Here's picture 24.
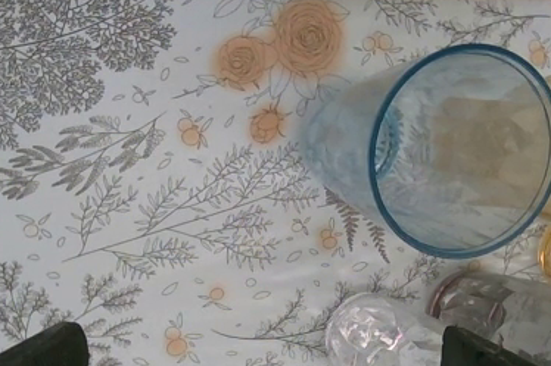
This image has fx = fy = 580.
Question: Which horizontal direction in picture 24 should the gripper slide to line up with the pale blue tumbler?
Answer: right

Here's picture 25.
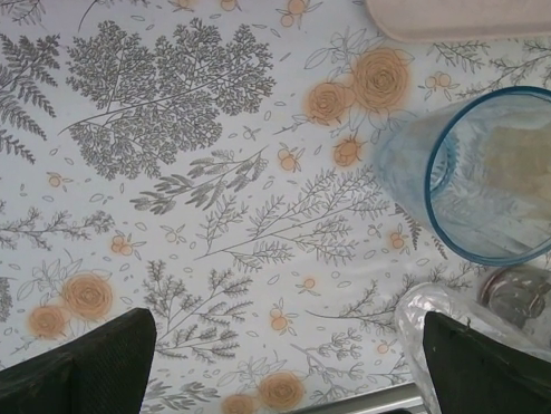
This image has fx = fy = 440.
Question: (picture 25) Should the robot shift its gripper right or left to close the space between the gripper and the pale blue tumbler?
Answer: right

